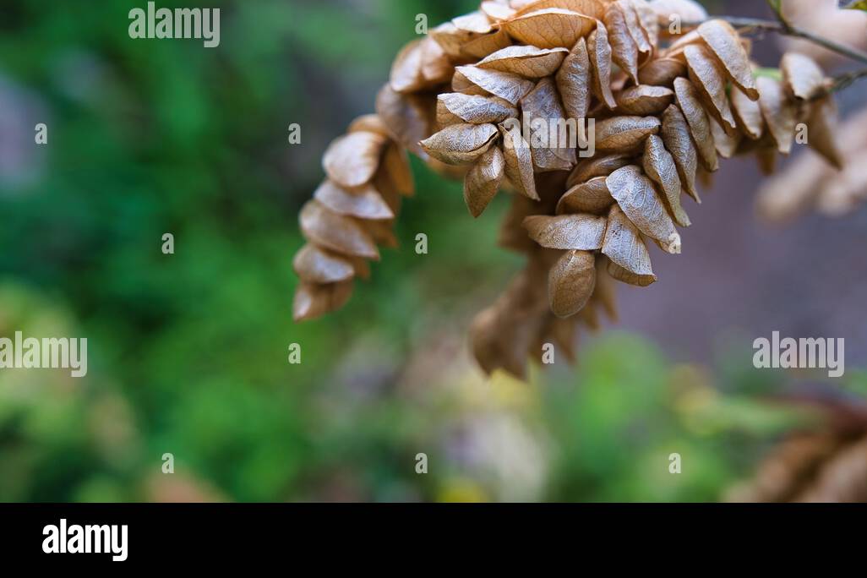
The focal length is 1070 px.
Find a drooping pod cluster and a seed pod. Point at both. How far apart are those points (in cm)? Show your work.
Drooping pod cluster: pixel (588, 138), depth ≈ 16.6 cm
Seed pod: pixel (680, 147), depth ≈ 16.4 cm
Offset across the image ≈ 1.4 cm
Depth offset = 16.6 − 16.4 = 0.2 cm
Total distance = √(offset across the image² + depth offset²) = √(1.4² + 0.2²) = 1.4 cm
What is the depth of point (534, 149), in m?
0.160
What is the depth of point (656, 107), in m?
0.167
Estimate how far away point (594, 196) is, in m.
0.162
